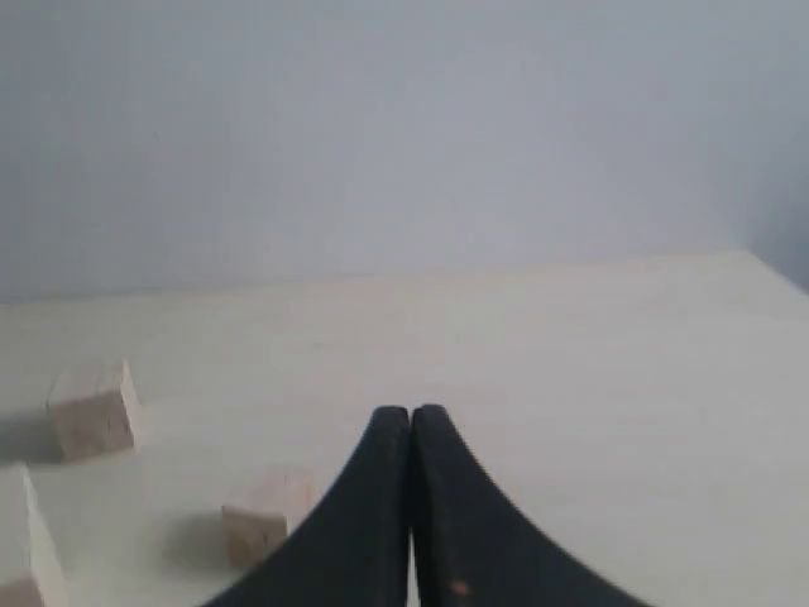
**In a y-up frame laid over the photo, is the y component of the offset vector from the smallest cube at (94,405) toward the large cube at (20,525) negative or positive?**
Negative

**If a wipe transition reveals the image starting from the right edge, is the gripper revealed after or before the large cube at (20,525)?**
Before

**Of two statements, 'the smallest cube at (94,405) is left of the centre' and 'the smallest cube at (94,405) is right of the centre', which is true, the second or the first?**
The first

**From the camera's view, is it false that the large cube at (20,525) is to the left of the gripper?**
No

